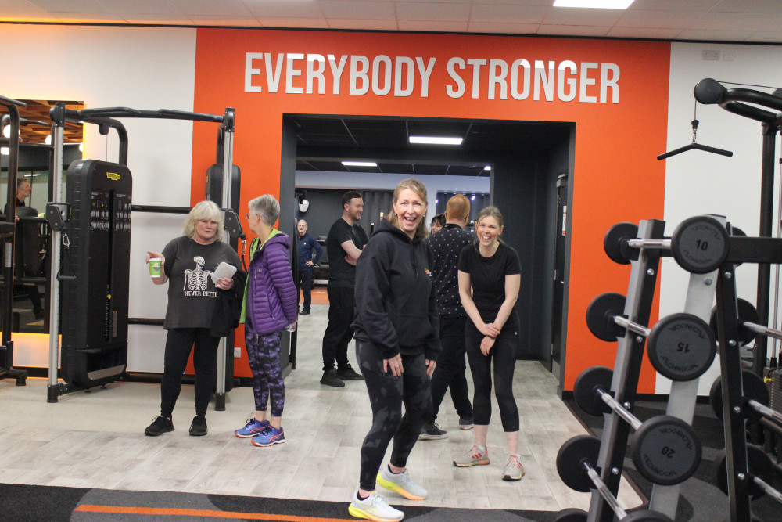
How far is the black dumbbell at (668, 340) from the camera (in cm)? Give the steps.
Edges: (594, 298), (711, 365)
Real size ≈ 36.8 cm
Size in the image = √((711 − 594)² + (365 − 298)²) = 135 px
Focal length ≈ 610 px
Distance = focal length × real size / size in the image = 610 × 36.8 / 135 = 166.3 cm
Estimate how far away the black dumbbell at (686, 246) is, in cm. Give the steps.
Edges: (603, 243), (729, 243)
Real size ≈ 35.2 cm
Size in the image = 729 − 603 = 126 px
Distance = focal length × real size / size in the image = 610 × 35.2 / 126 = 170.4 cm
